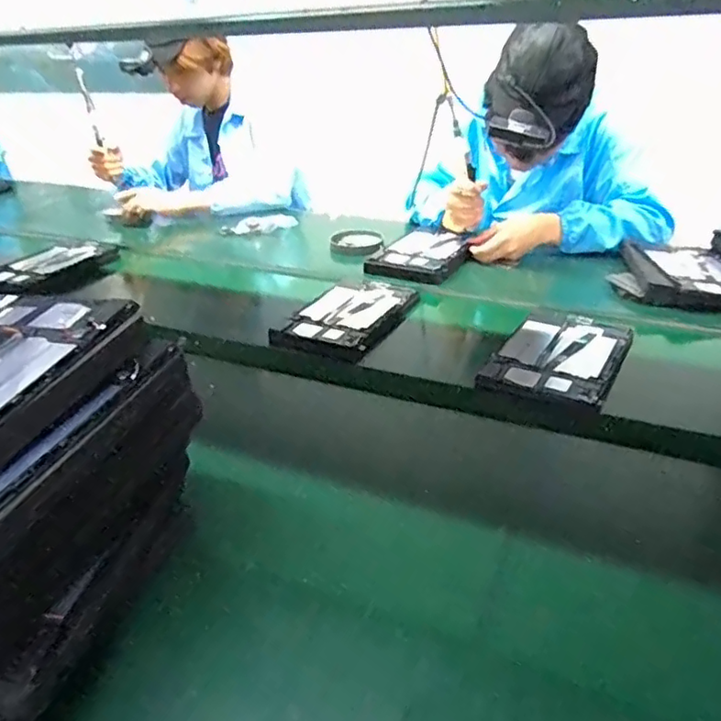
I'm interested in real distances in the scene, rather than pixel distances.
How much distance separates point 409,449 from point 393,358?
0.547 m

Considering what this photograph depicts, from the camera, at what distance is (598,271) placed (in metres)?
1.176

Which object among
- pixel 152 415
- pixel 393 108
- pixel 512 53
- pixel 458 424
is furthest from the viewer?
pixel 393 108

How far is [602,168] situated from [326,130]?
795 mm

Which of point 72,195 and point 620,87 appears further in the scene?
point 72,195

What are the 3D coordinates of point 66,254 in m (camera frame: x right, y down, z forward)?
(-0.651, -0.235, 1.296)

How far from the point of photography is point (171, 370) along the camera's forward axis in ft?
1.570

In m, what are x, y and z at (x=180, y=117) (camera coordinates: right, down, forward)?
(-0.561, -0.755, 1.820)

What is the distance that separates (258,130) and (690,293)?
126.7 cm

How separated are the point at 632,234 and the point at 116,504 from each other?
3.637 ft

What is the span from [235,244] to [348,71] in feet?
1.960

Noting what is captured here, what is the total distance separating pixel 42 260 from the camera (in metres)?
1.282

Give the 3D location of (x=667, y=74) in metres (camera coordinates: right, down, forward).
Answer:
(0.644, -0.599, 1.227)

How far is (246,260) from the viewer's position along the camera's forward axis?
1.467 metres

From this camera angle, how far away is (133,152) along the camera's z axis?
5.806 feet

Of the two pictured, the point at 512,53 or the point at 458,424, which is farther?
the point at 512,53

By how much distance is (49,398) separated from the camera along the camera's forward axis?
385 mm

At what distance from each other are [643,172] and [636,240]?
0.243 m

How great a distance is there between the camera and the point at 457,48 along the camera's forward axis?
1408 millimetres

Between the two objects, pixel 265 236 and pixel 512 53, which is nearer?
pixel 512 53

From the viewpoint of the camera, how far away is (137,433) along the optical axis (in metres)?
0.450

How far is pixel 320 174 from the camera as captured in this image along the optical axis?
1.782 meters

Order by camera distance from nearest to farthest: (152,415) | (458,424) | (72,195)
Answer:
(152,415), (458,424), (72,195)
